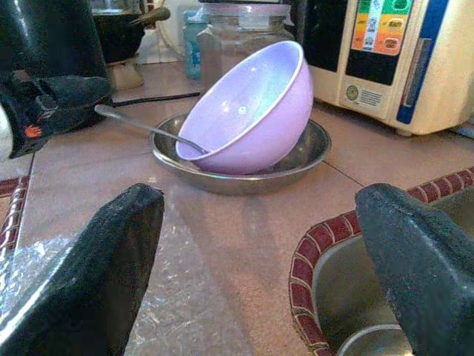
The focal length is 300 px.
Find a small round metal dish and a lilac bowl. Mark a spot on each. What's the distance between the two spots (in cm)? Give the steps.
Small round metal dish: pixel (309, 151), depth ≈ 29.4 cm
Lilac bowl: pixel (277, 83), depth ≈ 29.5 cm
Difference in the image plane ≈ 7.5 cm
Depth difference = 29.5 − 29.4 = 0.1 cm
Straight-line distance = √(difference in the image plane² + depth difference²) = √(7.5² + 0.1²) = 7.5 cm
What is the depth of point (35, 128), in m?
0.215
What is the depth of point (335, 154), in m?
0.330
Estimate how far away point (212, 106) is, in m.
0.317
